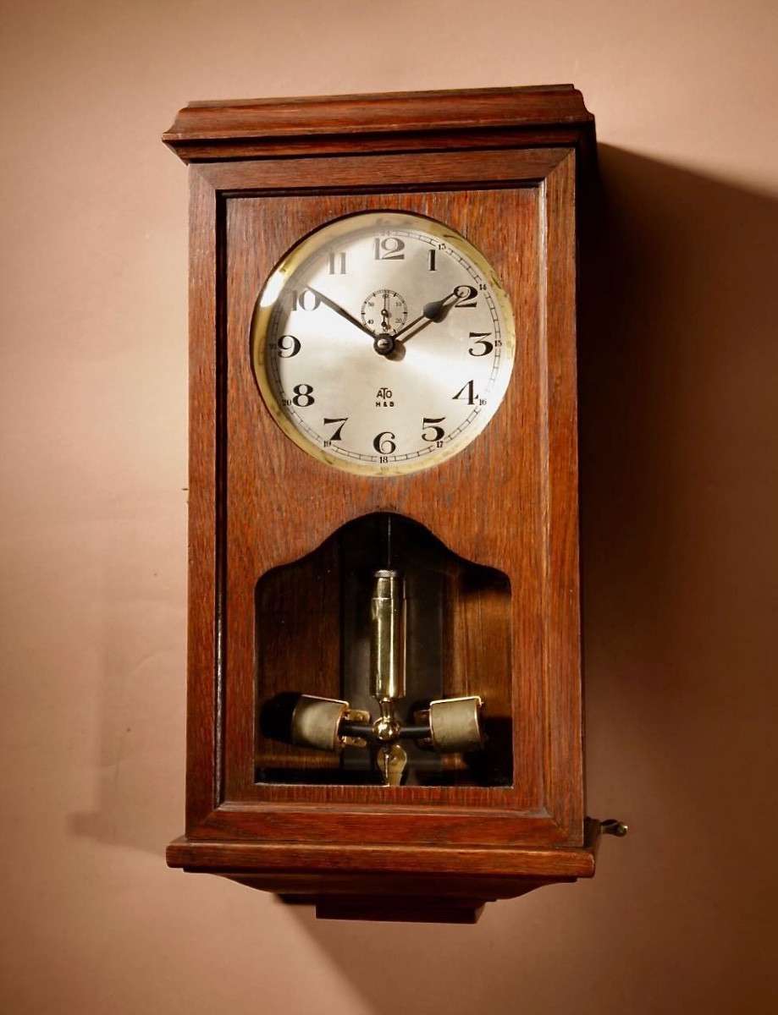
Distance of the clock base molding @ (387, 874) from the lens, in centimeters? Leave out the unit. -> 110.8
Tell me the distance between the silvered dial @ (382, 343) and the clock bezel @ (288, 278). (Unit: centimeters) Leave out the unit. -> 6.7
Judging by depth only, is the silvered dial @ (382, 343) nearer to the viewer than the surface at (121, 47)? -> yes
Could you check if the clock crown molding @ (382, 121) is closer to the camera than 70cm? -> no
